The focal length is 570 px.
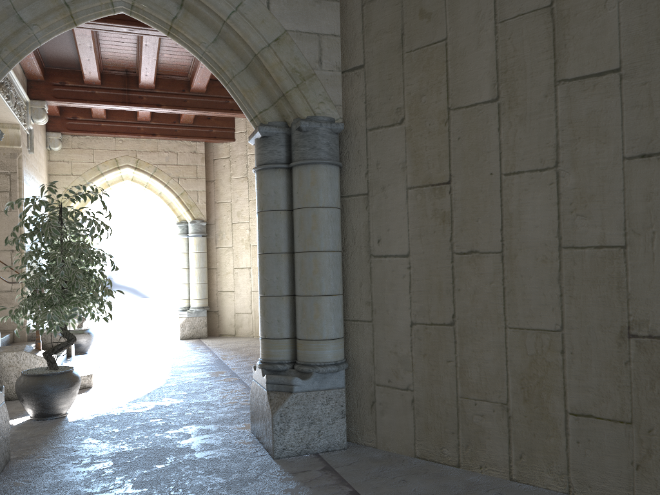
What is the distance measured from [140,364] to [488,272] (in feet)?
15.1

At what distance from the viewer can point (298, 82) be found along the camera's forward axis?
298 centimetres

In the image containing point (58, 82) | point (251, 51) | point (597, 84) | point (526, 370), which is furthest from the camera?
point (58, 82)

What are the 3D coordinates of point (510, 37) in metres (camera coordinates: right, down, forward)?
(0.79, -1.03, 2.49)

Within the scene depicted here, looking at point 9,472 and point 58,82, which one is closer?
point 9,472

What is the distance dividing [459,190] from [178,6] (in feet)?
5.63

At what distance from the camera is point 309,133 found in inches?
118

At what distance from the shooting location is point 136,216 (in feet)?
32.8

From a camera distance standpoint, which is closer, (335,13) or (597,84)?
(597,84)

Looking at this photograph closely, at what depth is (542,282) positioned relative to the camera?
2420 millimetres

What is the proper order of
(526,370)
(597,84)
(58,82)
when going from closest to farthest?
1. (597,84)
2. (526,370)
3. (58,82)

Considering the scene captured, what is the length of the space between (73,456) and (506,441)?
222 centimetres

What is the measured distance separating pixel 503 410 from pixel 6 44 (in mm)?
2845

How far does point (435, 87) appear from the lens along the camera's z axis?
108 inches

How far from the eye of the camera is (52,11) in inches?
108

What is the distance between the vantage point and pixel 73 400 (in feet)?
12.9

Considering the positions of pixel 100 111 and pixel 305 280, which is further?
pixel 100 111

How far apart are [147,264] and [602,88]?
891cm

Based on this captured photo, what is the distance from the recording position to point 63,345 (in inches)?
156

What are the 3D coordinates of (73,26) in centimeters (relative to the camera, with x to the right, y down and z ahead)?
(-128, -123, 285)

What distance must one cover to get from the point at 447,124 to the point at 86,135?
22.0 feet

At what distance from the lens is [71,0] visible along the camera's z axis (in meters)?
2.78

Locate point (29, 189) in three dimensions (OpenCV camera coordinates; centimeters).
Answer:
(-333, -94, 633)
